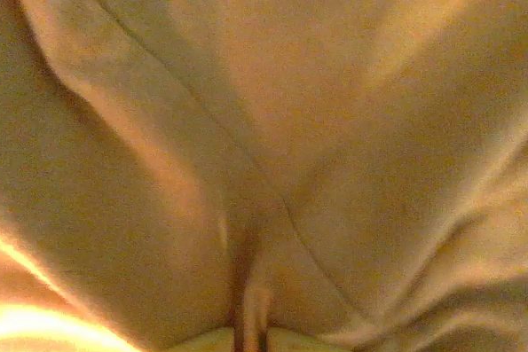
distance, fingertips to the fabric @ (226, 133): 56 millimetres.
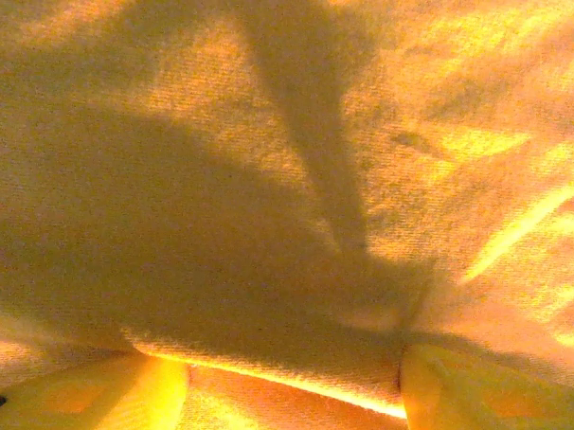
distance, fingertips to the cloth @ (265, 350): 11 millimetres.
